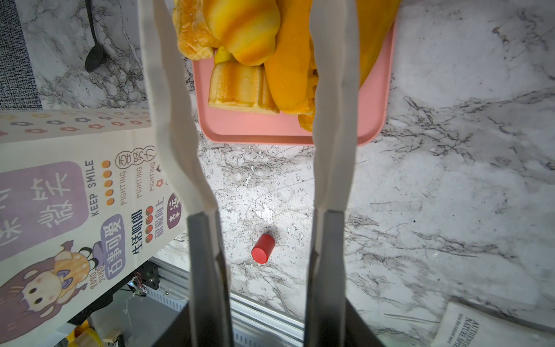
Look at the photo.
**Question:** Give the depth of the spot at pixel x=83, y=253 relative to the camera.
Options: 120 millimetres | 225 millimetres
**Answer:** 225 millimetres

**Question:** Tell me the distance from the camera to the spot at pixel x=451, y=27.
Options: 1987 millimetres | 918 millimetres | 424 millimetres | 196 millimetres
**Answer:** 196 millimetres

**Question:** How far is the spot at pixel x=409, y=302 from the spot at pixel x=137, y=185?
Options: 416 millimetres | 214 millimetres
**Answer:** 416 millimetres

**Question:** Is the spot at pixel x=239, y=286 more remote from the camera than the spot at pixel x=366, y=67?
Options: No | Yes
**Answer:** Yes

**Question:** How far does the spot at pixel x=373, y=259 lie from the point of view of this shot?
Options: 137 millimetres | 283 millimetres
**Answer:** 283 millimetres

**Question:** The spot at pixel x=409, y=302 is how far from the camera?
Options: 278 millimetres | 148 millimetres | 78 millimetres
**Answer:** 278 millimetres

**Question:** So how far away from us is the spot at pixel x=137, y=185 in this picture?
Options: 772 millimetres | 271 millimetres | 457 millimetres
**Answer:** 271 millimetres

